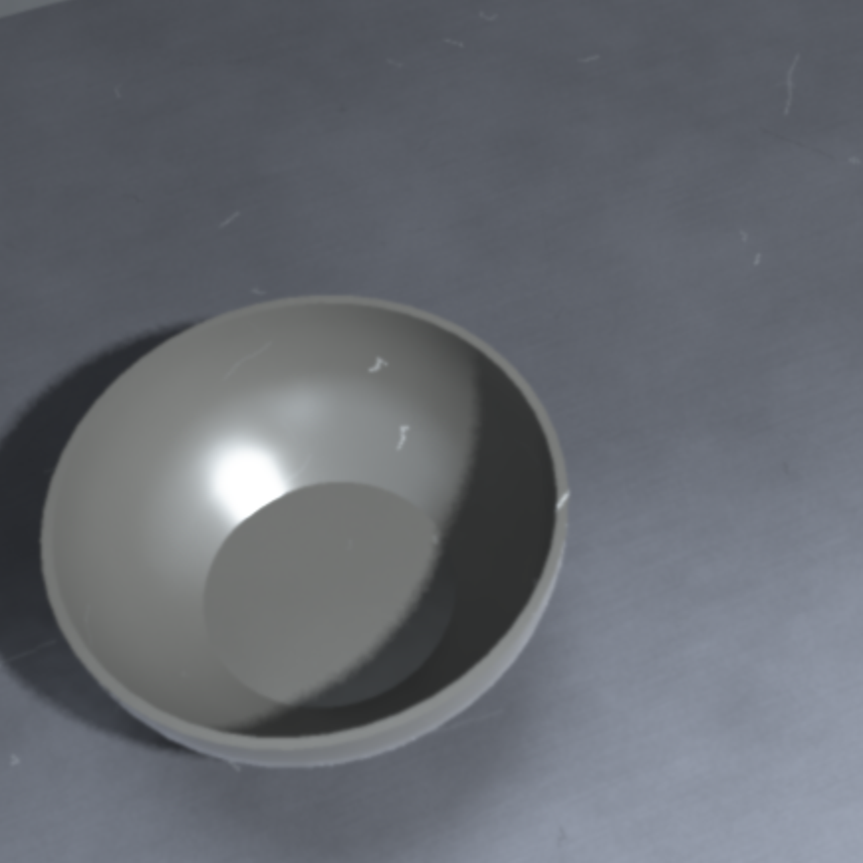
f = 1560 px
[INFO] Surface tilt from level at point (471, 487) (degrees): 45 deg
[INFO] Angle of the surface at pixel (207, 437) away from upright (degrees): 37 deg
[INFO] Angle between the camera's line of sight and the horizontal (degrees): 56 deg
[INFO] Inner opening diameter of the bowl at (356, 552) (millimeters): 82 millimeters
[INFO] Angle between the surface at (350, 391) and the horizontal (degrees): 53 deg
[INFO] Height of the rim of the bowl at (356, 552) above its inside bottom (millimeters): 31 millimeters
